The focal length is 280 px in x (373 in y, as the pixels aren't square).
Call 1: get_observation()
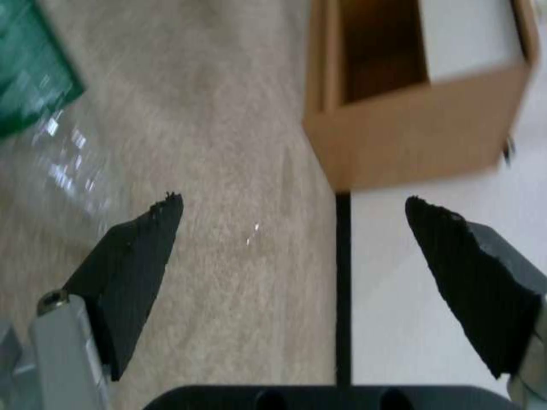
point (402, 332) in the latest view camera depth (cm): 72.4
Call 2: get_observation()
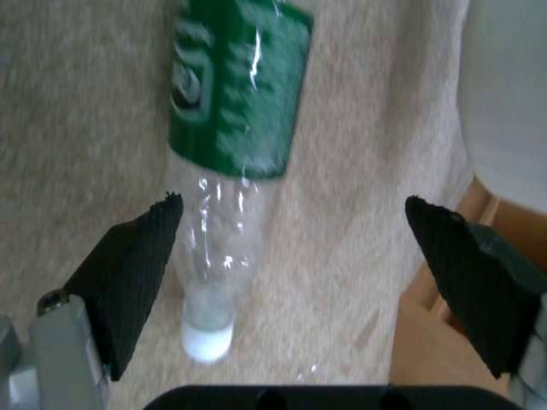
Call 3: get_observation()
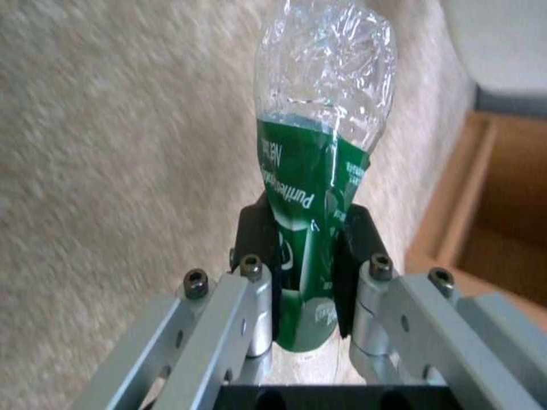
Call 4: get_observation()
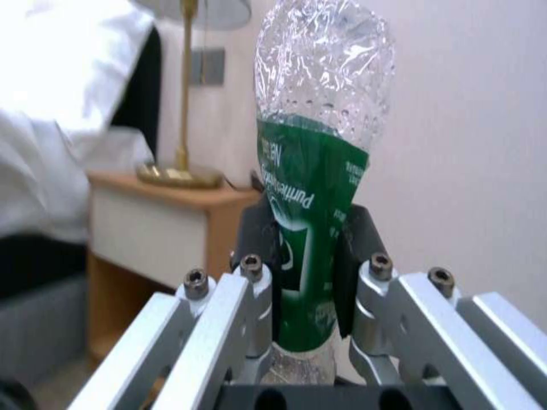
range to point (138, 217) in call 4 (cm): 64.2
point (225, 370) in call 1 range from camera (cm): 33.4
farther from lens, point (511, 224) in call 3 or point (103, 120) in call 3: point (511, 224) in call 3
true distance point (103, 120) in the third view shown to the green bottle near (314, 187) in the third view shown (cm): 10.7
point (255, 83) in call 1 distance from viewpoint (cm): 51.7
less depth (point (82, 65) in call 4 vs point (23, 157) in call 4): point (23, 157) in call 4
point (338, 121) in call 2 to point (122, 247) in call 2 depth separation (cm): 16.7
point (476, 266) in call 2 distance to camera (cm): 8.7
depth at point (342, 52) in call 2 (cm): 22.6
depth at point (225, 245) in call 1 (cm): 36.9
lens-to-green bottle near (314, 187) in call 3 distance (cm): 9.5
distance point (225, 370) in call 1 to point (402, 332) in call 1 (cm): 56.5
